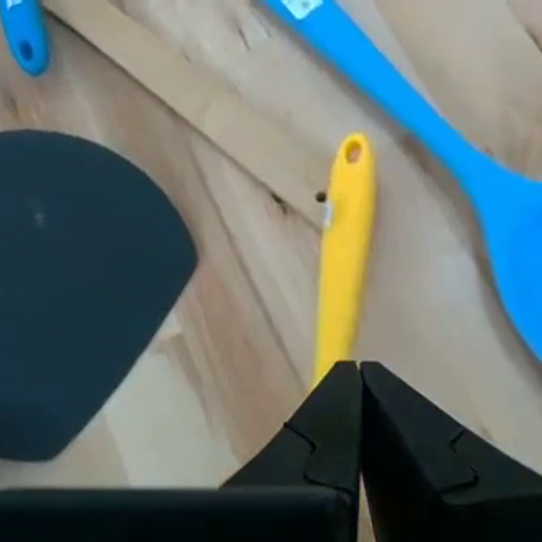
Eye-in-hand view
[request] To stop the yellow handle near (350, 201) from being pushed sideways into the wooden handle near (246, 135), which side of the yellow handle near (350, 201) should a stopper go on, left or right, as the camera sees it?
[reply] Left
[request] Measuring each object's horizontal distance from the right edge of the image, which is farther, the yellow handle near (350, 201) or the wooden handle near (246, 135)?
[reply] The wooden handle
